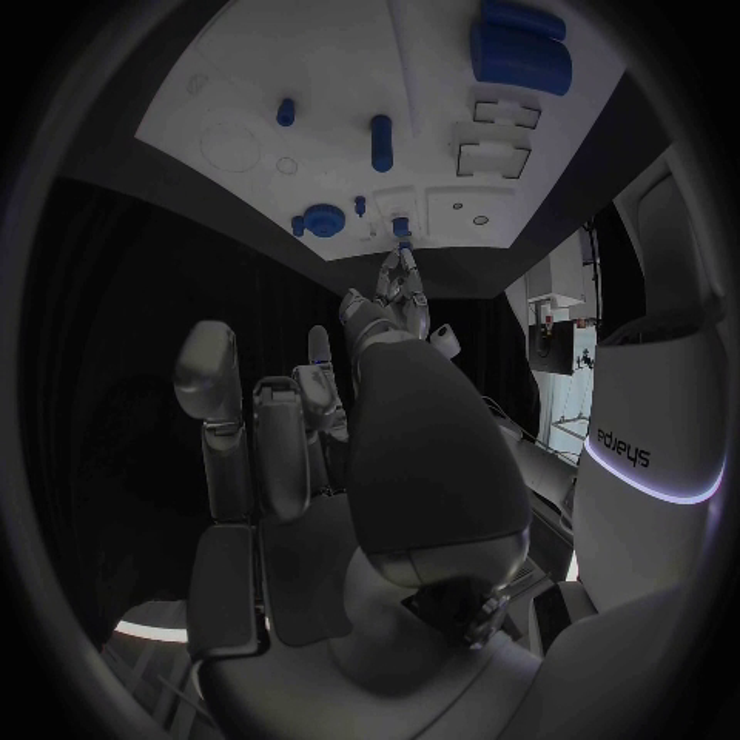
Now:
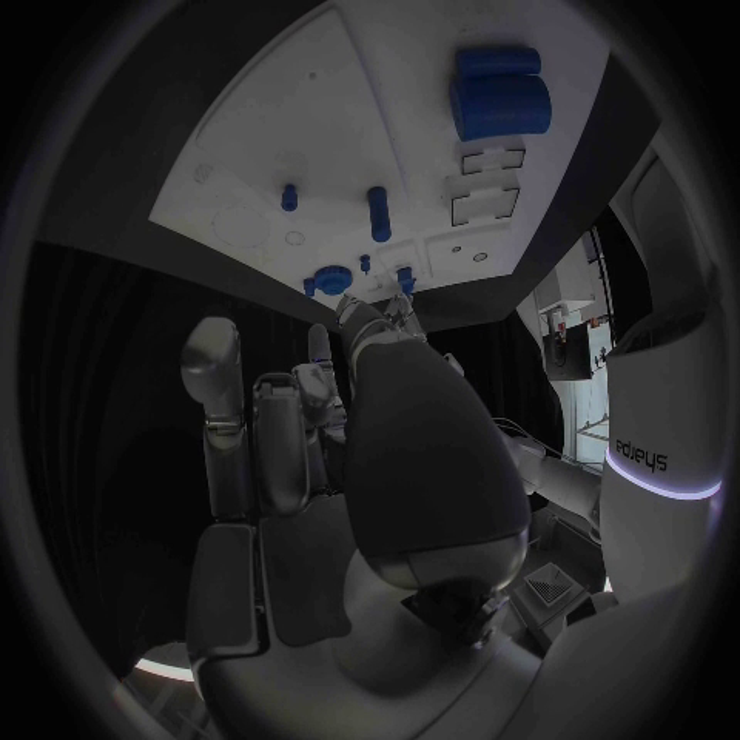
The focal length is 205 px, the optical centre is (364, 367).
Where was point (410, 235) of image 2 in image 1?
[411, 180]
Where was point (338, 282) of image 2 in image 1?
[329, 224]
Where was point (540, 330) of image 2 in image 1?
[527, 319]
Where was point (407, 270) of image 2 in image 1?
[404, 221]
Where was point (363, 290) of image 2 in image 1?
[355, 238]
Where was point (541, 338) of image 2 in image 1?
[528, 326]
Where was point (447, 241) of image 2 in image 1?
[449, 195]
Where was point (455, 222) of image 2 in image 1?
[460, 172]
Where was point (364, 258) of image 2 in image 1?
[359, 199]
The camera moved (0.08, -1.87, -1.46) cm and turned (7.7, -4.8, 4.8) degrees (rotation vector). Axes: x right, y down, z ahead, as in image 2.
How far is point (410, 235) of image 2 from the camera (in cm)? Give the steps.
Match in image 1: (411, 180)
Lens distortion: too large to triangulate
Depth by eye ≈ 22.1 cm
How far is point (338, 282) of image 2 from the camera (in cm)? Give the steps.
Match in image 1: (329, 224)
Lens distortion: too large to triangulate
Depth by eye ≈ 28.8 cm
